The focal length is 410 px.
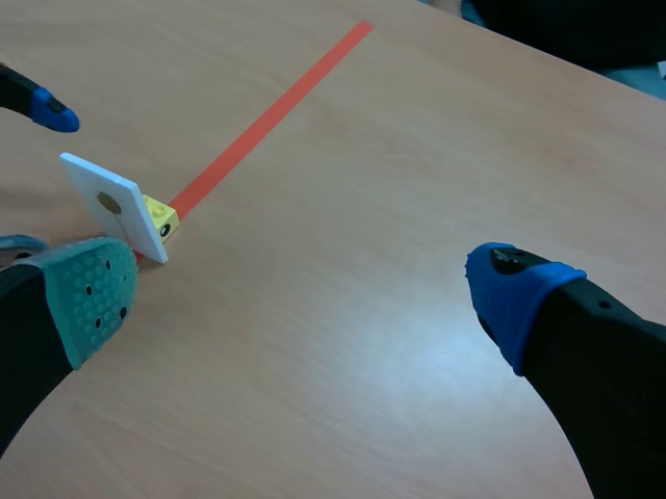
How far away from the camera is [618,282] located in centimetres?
36.3

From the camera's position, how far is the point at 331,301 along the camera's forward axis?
0.321m

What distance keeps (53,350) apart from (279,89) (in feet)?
1.319

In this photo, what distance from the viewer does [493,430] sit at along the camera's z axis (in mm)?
284

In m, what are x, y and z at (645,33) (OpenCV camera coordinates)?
(0.450, -0.315, 0.591)

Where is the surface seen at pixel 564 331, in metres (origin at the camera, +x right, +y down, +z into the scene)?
(0.043, 0.016, 0.078)

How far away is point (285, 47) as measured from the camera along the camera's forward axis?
0.483 metres

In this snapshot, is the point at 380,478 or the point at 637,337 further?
the point at 380,478

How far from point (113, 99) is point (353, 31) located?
29.7cm

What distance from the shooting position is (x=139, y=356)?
0.283 m

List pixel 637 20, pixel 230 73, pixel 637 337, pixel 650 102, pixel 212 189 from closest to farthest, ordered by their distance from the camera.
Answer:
pixel 637 337 < pixel 212 189 < pixel 230 73 < pixel 650 102 < pixel 637 20

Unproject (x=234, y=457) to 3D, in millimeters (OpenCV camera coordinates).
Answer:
(-67, 134, 257)

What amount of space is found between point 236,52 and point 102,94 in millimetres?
152

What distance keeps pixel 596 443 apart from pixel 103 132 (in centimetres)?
43.6

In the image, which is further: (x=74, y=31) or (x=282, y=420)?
(x=74, y=31)

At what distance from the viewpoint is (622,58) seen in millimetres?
622

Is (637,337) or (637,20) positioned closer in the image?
(637,337)

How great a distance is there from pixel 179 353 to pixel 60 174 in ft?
0.666

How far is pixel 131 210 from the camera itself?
0.269m

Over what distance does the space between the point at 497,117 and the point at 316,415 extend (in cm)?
37.6

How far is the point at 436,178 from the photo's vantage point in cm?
40.2

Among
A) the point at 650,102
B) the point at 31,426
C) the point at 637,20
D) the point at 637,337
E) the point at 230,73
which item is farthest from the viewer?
the point at 637,20

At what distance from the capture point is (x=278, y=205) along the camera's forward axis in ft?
1.191
